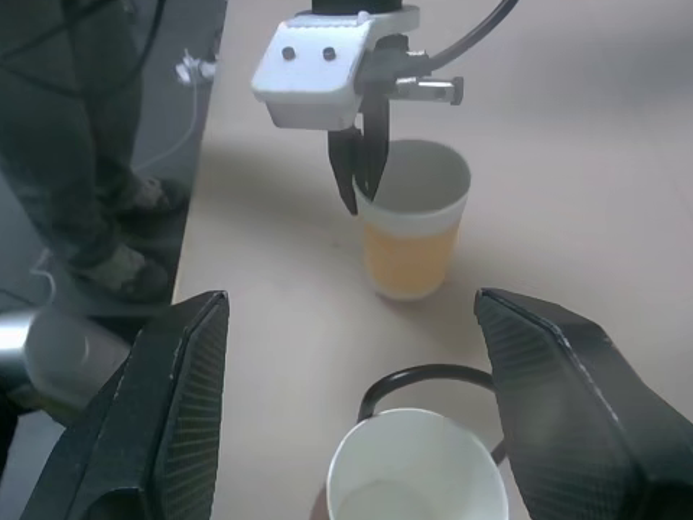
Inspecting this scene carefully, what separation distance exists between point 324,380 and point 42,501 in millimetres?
296

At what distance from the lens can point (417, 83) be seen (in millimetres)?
267

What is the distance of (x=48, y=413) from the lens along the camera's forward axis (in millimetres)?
462

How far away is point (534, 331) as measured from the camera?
3.25 inches

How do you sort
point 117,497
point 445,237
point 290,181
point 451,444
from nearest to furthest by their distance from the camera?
point 117,497 → point 451,444 → point 445,237 → point 290,181

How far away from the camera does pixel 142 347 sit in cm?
7.4

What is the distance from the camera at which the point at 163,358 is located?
72 millimetres

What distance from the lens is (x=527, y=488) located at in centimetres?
8.4

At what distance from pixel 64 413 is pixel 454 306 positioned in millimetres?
334

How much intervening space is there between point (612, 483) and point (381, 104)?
10.24 inches

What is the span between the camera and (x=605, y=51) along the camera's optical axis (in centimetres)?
57.6

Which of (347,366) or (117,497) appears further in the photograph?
(347,366)

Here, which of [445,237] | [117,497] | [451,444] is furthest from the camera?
[445,237]

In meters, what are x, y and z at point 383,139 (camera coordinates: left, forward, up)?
(-0.020, 0.314, 0.066)

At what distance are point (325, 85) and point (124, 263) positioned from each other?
1051 millimetres

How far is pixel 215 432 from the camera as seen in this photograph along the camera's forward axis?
0.278ft

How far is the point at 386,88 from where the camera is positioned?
0.27m

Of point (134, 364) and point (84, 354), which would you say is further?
point (84, 354)

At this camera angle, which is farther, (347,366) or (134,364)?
(347,366)

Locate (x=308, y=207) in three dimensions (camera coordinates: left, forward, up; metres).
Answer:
(0.029, 0.431, 0.040)

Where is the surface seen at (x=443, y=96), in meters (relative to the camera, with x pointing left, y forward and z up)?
(-0.045, 0.269, 0.076)

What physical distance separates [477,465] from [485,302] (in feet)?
0.56
